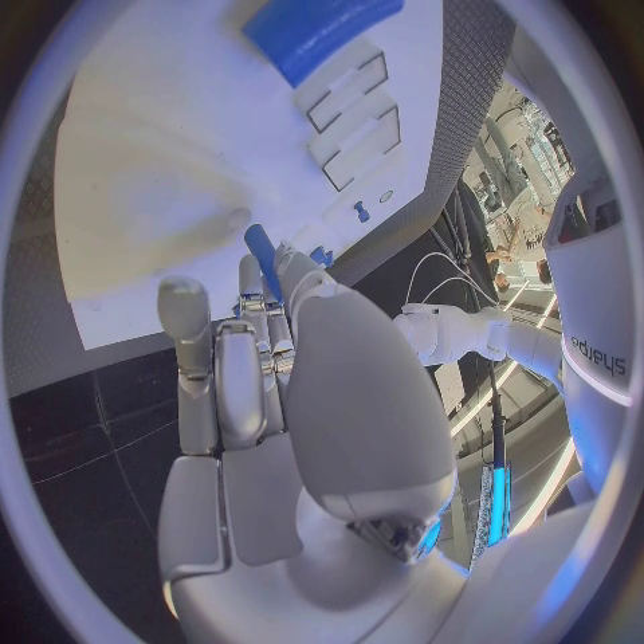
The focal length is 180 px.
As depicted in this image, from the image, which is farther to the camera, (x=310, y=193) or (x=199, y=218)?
(x=310, y=193)

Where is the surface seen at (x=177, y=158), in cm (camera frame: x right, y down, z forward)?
(-7.7, -7.2, 6.8)

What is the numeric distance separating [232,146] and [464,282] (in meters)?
0.804

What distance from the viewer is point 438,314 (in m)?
0.319

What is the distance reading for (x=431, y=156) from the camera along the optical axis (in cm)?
18.2

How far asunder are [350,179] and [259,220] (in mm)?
87

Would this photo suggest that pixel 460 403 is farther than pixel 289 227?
Yes

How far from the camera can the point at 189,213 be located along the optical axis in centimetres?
10.3

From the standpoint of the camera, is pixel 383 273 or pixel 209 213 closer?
pixel 209 213

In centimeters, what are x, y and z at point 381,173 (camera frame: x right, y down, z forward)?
(7.5, -13.5, 17.4)

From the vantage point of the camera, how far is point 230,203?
11.9cm

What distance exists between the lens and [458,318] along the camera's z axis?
32.8 centimetres

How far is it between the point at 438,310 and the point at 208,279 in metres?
0.396

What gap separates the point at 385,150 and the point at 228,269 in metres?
0.186

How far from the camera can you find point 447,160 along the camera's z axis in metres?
0.204

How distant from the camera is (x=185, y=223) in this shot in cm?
10.7

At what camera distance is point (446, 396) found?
98.8 centimetres
